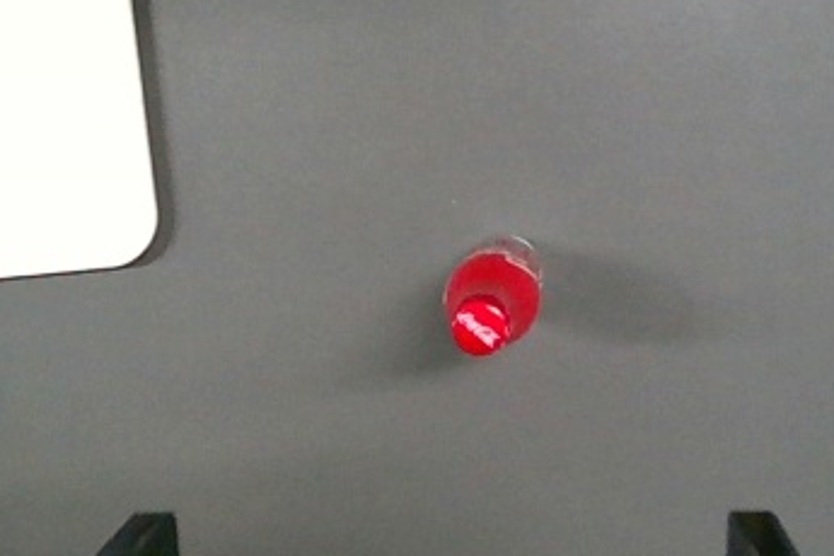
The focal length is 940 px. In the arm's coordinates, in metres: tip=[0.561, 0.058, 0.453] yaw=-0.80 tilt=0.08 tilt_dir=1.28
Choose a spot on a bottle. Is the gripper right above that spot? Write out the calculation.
Bottle: pixel (491, 300)
Where the gripper would land: (513, 267)
Offset right in the picture ≈ -0.010 m
Offset up in the picture ≈ -0.010 m
Picture right, in the arm's axes = (cos(yaw), sin(yaw)) = (cos(-0.80), sin(-0.80)) = (0.697, -0.717)
Picture up, in the arm's axes = (-sin(yaw), cos(yaw)) = (0.717, 0.697)
Move = offset right × picture right + offset up × picture up = -0.010 × (0.697, -0.717) + (-0.010) × (0.717, 0.697) = (-0.014, 0.000) m
Target = tip + move = (0.561, 0.058) + (-0.014, 0.000) = (0.547, 0.058) m
Distance to move = √((-0.014)² + 0.000²) = 0.014 m
Lined up (within 0.02 m)? 0.014 < 0.02, so yes
